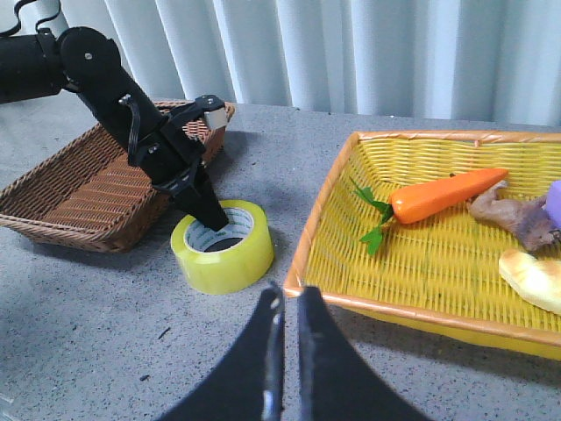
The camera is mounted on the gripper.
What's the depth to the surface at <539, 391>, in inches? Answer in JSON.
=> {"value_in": 13.1}
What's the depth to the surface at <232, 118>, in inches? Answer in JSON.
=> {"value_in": 32.5}
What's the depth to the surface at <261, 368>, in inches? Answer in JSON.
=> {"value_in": 3.0}
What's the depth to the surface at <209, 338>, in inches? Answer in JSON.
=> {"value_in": 16.7}
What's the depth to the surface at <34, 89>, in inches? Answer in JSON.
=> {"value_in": 15.2}
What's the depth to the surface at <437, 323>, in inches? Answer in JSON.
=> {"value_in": 12.5}
